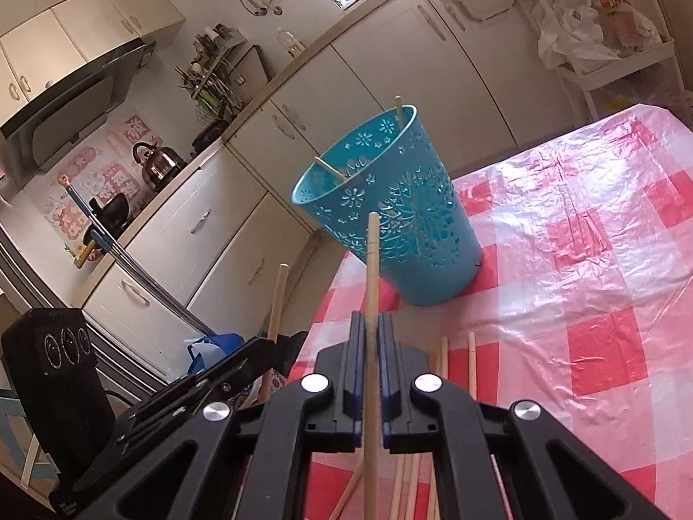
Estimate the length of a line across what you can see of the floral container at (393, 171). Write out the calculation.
True size ≈ 18.9 cm
Edge pixels: (345, 137), (426, 304)
Apparent size = √((426 - 345)² + (304 - 137)²) = 186 px
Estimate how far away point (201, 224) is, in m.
1.195
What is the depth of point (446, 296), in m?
0.289
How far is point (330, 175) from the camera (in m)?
0.307
